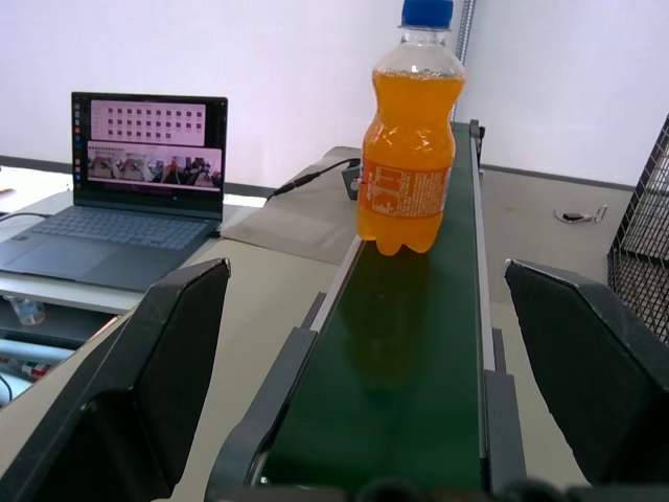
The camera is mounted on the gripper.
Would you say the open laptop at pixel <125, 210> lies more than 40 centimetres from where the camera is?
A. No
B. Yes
B
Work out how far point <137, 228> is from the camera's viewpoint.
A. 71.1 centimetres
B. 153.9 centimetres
A
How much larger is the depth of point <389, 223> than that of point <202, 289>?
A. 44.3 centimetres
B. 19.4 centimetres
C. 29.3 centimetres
B
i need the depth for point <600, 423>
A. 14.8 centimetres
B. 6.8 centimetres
B
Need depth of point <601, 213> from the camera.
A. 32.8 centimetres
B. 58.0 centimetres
B
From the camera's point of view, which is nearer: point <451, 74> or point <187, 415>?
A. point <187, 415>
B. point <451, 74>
A
